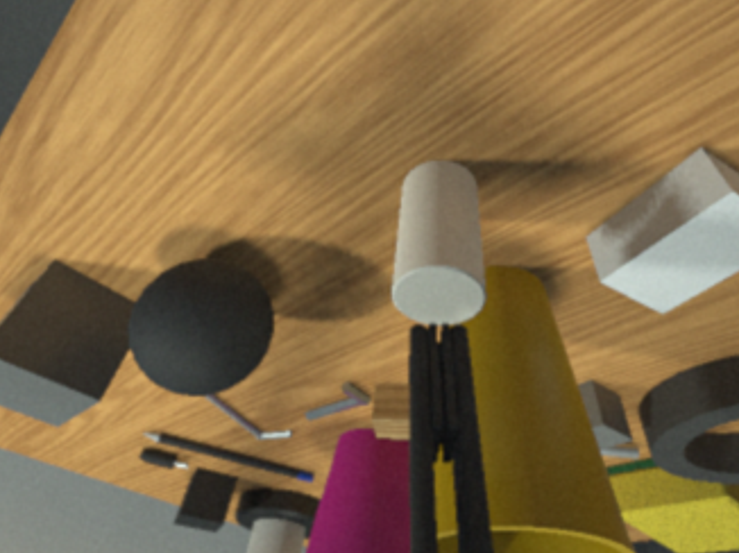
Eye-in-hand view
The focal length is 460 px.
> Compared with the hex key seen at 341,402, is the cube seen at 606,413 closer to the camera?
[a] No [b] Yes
[b] Yes
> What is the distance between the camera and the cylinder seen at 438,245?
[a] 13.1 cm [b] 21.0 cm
[a] 13.1 cm
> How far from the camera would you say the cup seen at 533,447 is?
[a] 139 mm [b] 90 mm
[a] 139 mm
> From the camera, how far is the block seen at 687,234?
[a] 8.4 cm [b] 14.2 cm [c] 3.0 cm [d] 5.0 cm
[b] 14.2 cm
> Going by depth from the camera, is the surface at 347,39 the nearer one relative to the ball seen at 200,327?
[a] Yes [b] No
[a] Yes
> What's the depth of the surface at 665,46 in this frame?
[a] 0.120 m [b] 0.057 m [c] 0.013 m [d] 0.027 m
[a] 0.120 m
